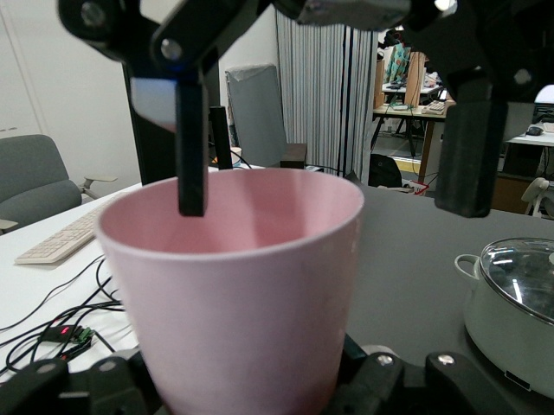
<question>What's the straight distance from the grey chair at column 35, row 176 over to the keyboard at column 57, row 242 in centimetres?</question>
<answer>95.1</answer>
<question>So how much further back is the grey chair at column 35, row 176 than the keyboard at column 57, row 242, then in centimetres?</question>
<answer>70.8</answer>
<question>Taking 200 centimeters as the threshold, is point column 368, row 246 beyond it from the camera? Yes or no?</question>
<answer>no</answer>
<question>Tell me if point column 476, row 361 is farther away than point column 203, row 296. Yes or no?</question>
<answer>yes</answer>
